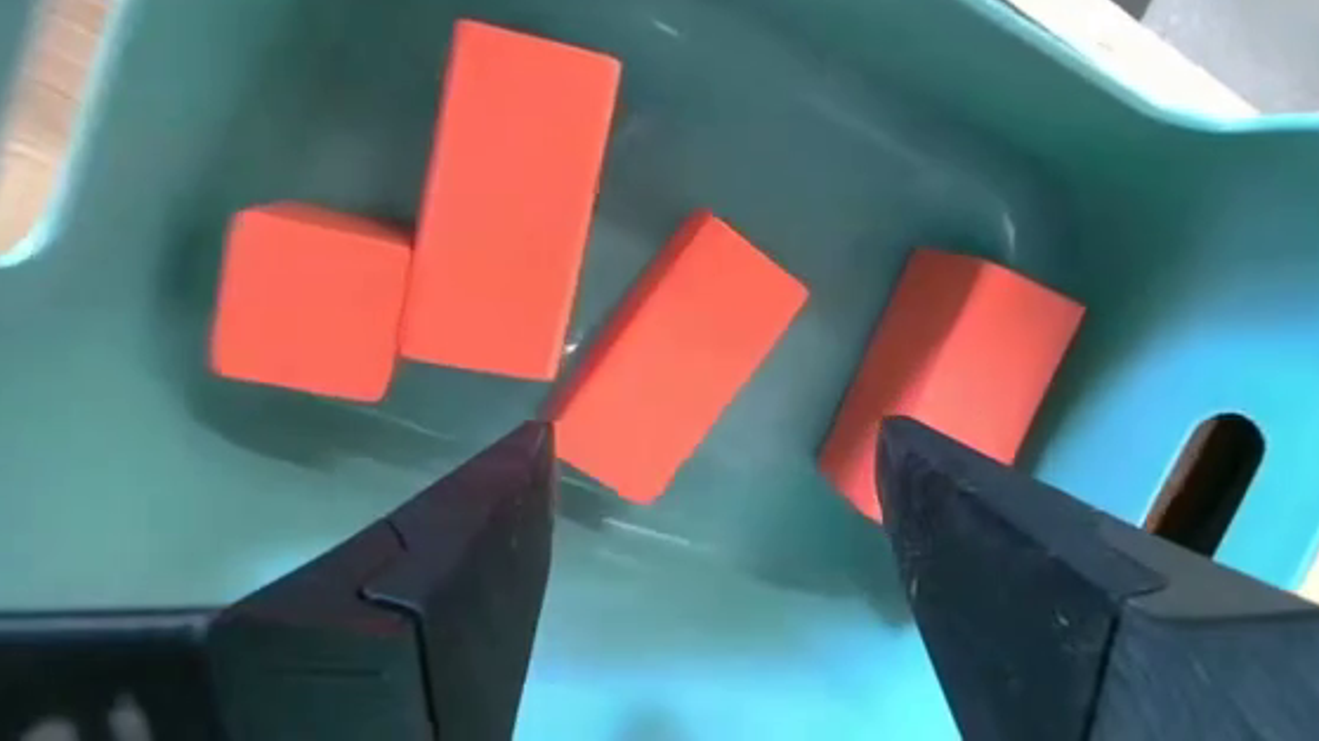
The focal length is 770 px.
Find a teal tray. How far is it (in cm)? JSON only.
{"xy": [855, 112], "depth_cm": 17.9}
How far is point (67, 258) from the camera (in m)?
0.11
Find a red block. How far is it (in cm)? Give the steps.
Location: (529, 88)
Edge pixels: (475, 369), (540, 40)
Size in the image = sqrt((540 - 475)^2 + (369 - 40)^2) = 335 px
Actual size: about 6.0 cm
Depth = focal length * actual size / size in the image = 770 * 6.0 / 335 = 13.8 cm
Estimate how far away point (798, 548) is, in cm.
20.8
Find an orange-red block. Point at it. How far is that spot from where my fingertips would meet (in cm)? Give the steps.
Where the fingertips would meet: at (726, 448), depth: about 10.9 cm
Orange-red block: at (975, 331), depth: about 16.6 cm
Forward = object depth - fingertip depth = 16.6 - 10.9 = 5.7 cm
Right of the fingertips: about 6.0 cm
Down from the fingertips: about -1.6 cm
Distance = sqrt(forward^2 + right^2 + down^2) = sqrt(5.7^2 + 6.0^2 + (-1.6)^2) = 8.4 cm
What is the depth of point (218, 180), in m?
0.15
